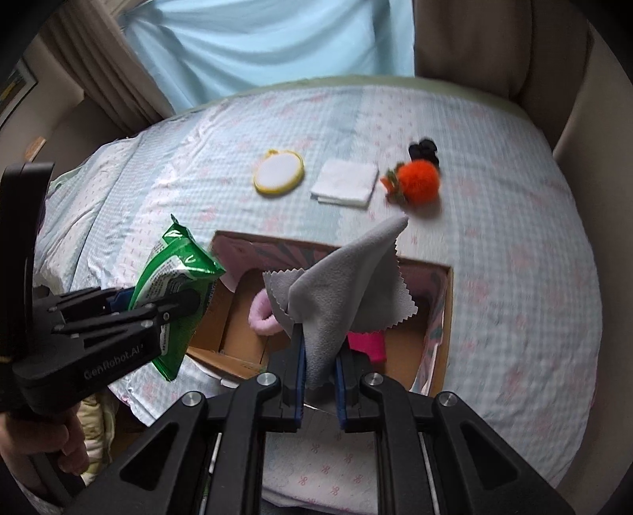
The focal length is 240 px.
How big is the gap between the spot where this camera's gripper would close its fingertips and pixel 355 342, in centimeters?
15.7

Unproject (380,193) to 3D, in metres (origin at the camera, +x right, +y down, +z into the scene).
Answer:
(0.111, -0.135, 0.398)

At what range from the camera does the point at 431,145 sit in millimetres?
363

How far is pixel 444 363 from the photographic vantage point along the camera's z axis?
0.196 meters

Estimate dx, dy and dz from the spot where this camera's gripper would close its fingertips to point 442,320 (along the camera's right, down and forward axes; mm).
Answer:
(126, 13, 92)

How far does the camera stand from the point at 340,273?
0.302 feet

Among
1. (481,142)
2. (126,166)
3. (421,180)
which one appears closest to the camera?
(421,180)

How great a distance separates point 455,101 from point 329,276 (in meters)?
0.679

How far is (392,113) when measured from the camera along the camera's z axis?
1.543ft

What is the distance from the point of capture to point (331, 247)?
271 millimetres

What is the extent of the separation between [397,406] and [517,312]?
345 millimetres

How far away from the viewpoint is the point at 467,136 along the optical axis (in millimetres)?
403

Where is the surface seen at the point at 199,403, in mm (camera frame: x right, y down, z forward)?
(-36, 41, 61)

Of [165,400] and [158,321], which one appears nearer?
[158,321]

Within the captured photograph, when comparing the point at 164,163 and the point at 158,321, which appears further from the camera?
the point at 164,163

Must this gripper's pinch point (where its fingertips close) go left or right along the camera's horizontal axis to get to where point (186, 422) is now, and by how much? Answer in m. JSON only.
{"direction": "left", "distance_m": 0.038}

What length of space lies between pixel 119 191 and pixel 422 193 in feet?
3.285

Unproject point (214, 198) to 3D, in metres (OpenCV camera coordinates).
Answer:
(-0.226, -0.161, 0.486)

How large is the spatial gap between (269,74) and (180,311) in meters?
1.113

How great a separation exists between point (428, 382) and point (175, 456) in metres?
0.233

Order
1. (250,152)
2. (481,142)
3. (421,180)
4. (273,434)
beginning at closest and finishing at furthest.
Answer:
(273,434) < (421,180) < (481,142) < (250,152)

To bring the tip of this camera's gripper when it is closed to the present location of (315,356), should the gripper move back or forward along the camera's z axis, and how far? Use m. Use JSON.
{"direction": "back", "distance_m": 0.028}

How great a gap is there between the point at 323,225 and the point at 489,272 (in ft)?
0.922

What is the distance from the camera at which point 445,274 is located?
237 millimetres

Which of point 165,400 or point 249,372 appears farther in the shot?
point 165,400

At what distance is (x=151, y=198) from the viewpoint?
1.856ft

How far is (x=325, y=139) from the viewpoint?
1.572 feet
